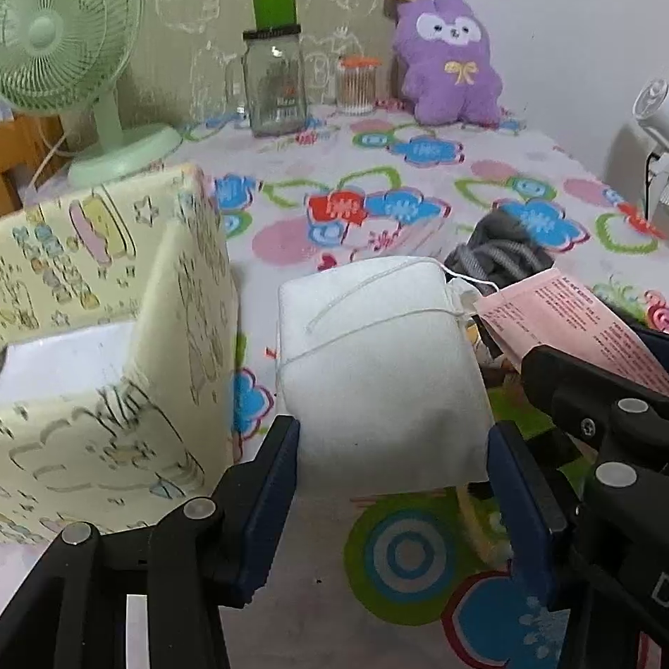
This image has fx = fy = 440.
> Panning which way, right or left, would be a mistake if you want the yellow cartoon-print fabric box located at (34, 358) centred in the shot?
Right.
> Suppose the robot wants the yellow cartoon-print fabric box located at (34, 358) to leave its view as fast as possible. Should it rotate the camera right or left?
Right.
